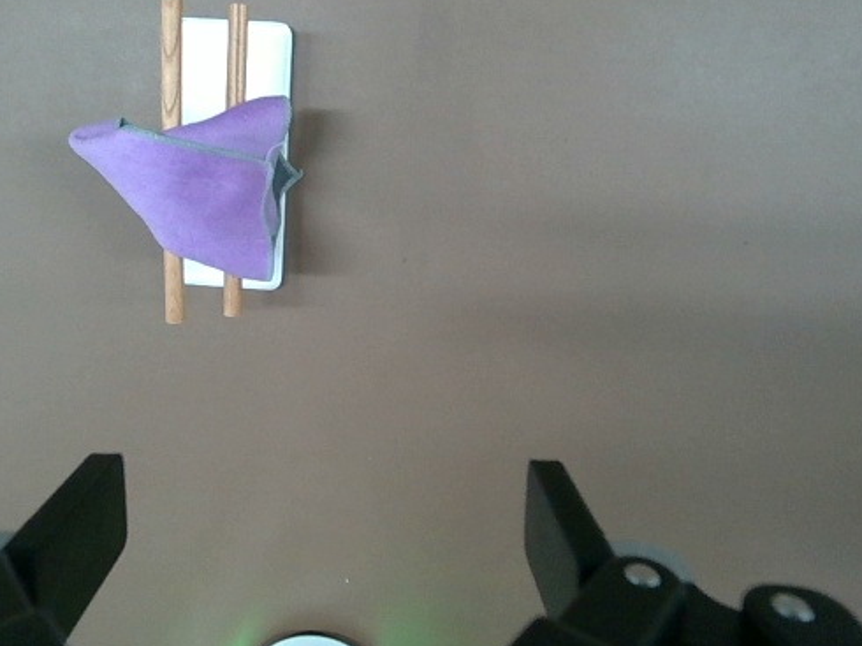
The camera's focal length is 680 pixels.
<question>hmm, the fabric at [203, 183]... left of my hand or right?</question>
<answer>Left.</answer>
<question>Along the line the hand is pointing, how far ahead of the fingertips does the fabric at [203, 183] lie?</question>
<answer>34.0 centimeters.</answer>
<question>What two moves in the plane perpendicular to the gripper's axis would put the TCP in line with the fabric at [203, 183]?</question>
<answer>11.3 centimeters left, then 7.3 centimeters up.</answer>
